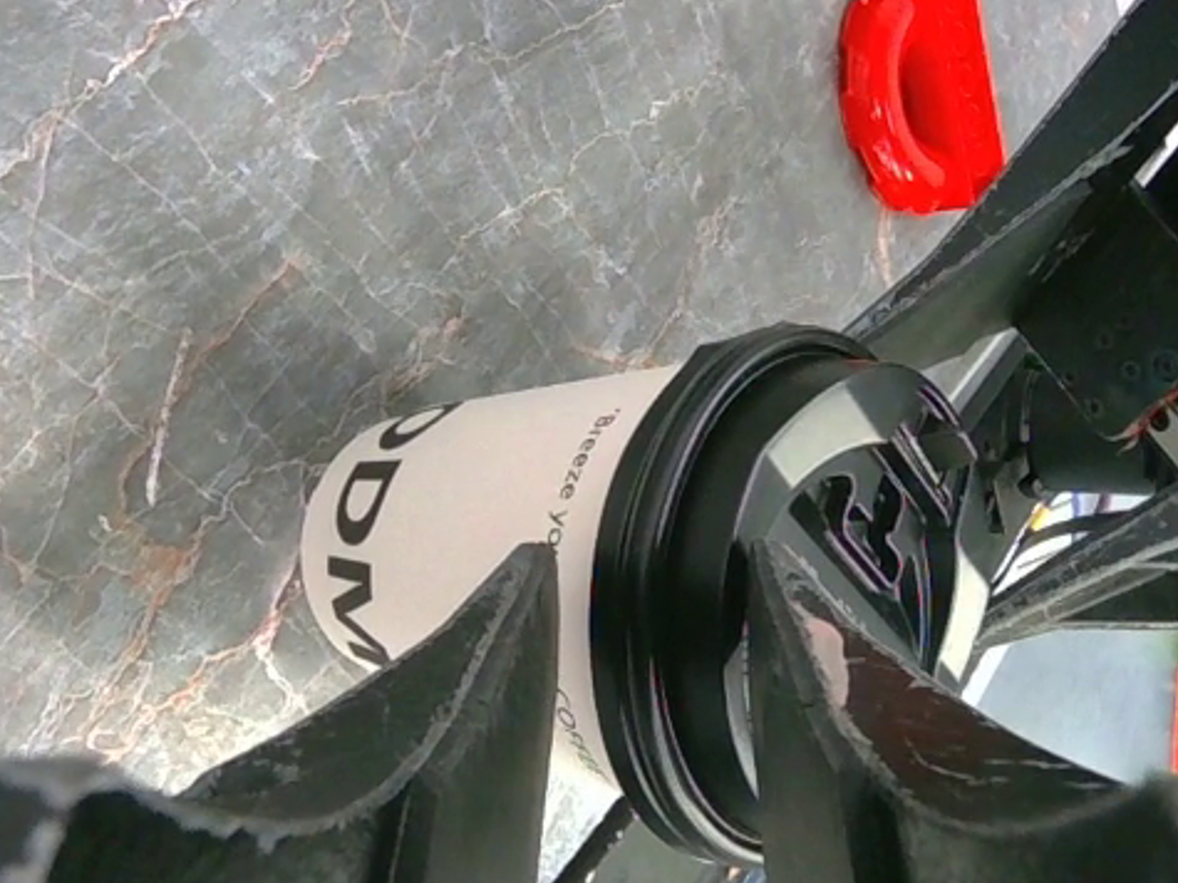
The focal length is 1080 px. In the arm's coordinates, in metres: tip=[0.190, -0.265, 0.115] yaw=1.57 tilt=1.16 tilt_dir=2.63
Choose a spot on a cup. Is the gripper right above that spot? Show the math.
Cup: at (648, 467)
Where the gripper would land: (647, 566)
Gap right in the picture ~ 0.001 m
Gap up in the picture ~ 0.014 m
Picture right, in the arm's axes = (cos(yaw), sin(yaw)) = (cos(1.57), sin(1.57)) = (0.001, 1.000)
Picture up, in the arm's axes = (-sin(yaw), cos(yaw)) = (-1.000, 0.001)
Move = gap right * picture right + gap up * picture up = 0.001 * (0.001, 1.000) + 0.014 * (-1.000, 0.001) = (-0.014, 0.001) m
Target = tip + move = (0.190, -0.265) + (-0.014, 0.001) = (0.176, -0.264) m
Length of the move = sqrt((-0.014)**2 + 0.001**2) = 0.014 m
Lined up (within 0.02 m)? 0.014 < 0.02, so yes
